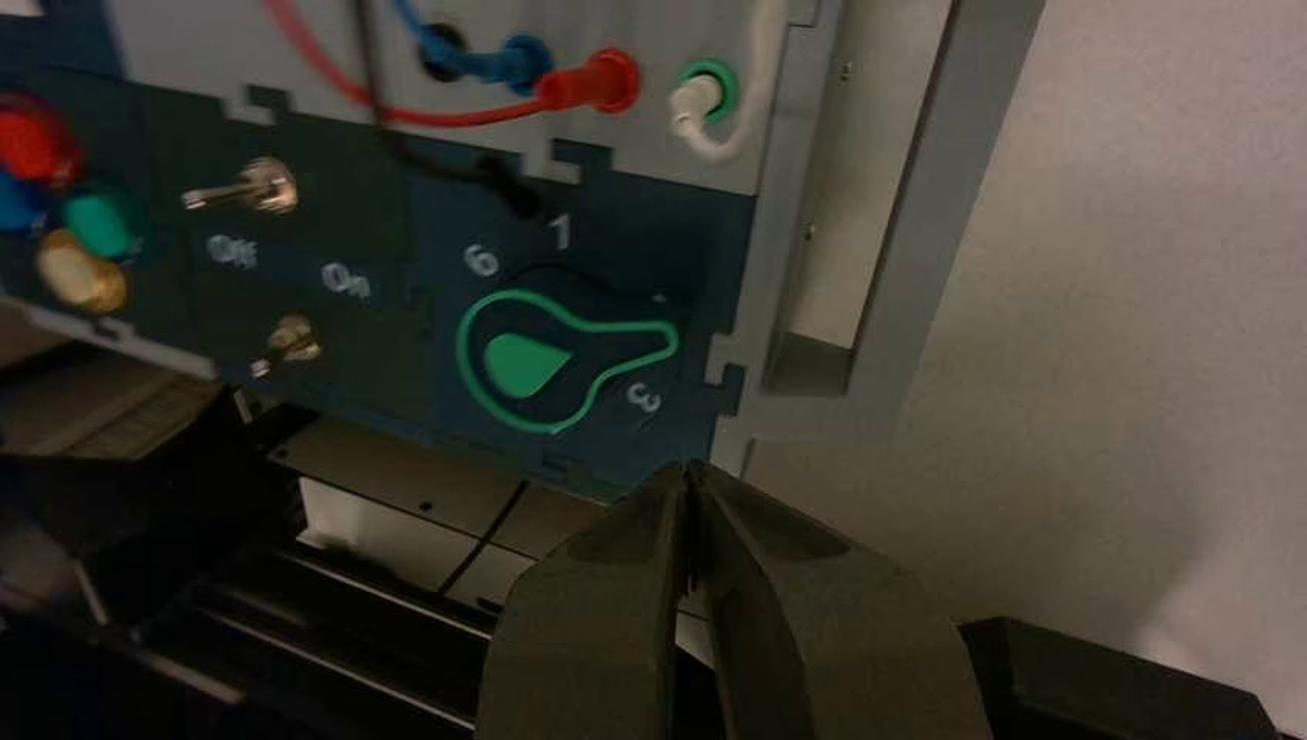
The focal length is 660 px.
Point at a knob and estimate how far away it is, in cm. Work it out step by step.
Location: (541, 363)
Endpoints: (459, 326), (654, 388)
Apparent size = √((654 − 459)² + (388 − 326)²) = 205 px
Actual size ≈ 5.7 cm
Distance = focal length × actual size / apparent size = 660 × 5.7 / 205 = 18.4 cm
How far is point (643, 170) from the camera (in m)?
0.162
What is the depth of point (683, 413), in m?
0.192
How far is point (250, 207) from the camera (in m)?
0.209
